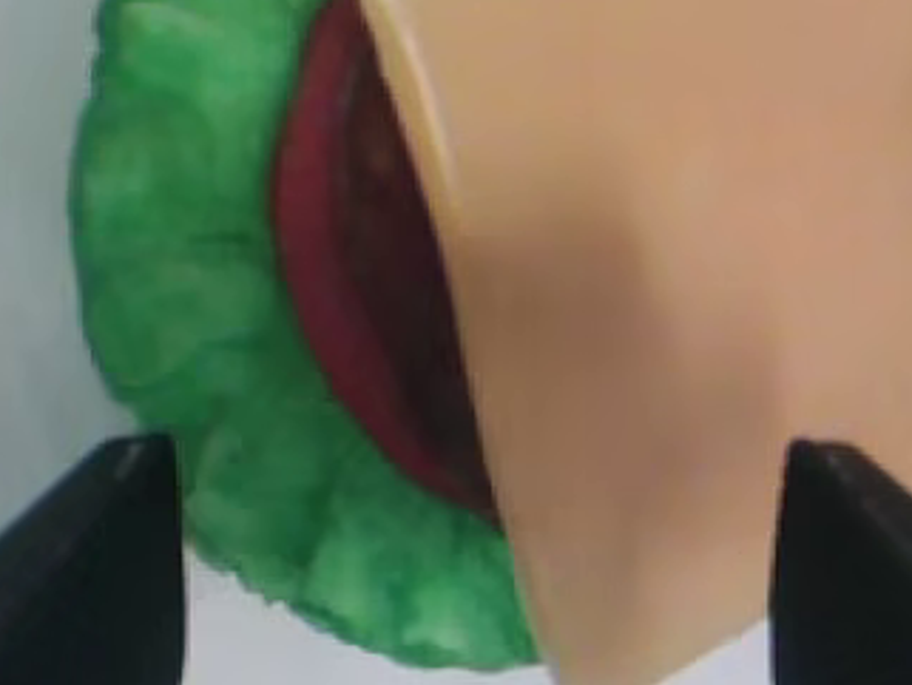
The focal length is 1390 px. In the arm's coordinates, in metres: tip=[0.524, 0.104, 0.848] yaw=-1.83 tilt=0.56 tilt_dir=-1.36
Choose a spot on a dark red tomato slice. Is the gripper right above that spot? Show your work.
Dark red tomato slice: pixel (322, 208)
Where the gripper would land: (289, 371)
Offset right in the picture ≈ 0.001 m
Offset up in the picture ≈ 0.020 m
Picture right, in the arm's axes = (cos(yaw), sin(yaw)) = (cos(-1.83), sin(-1.83)) = (-0.256, -0.967)
Picture up, in the arm's axes = (-sin(yaw), cos(yaw)) = (0.967, -0.256)
Move = offset right × picture right + offset up × picture up = 0.001 × (-0.256, -0.967) + 0.020 × (0.967, -0.256) = (0.019, -0.006) m
New position = tip + move = (0.524, 0.104) + (0.019, -0.006) = (0.543, 0.098) m
Length of the move = √(0.019² + (-0.006)²) = 0.01992 m
Lined up (within 0.02 m)? 0.01992 < 0.02, so yes
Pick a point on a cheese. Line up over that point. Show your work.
Cheese: pixel (725, 208)
Where the gripper would land: (289, 371)
Offset right in the picture ≈ 0.039 m
Offset up in the picture ≈ 0.020 m
Picture right, in the arm's axes = (cos(yaw), sin(yaw)) = (cos(-1.83), sin(-1.83)) = (-0.256, -0.967)
Picture up, in the arm's axes = (-sin(yaw), cos(yaw)) = (0.967, -0.256)
Move = offset right × picture right + offset up × picture up = 0.039 × (-0.256, -0.967) + 0.020 × (0.967, -0.256) = (0.009, -0.043) m
New position = tip + move = (0.524, 0.104) + (0.009, -0.043) = (0.533, 0.061) m
Length of the move = √(0.009² + (-0.043)²) = 0.044 m
Lined up before moving (within 0.02 m)? 0.044 ≥ 0.02, so no
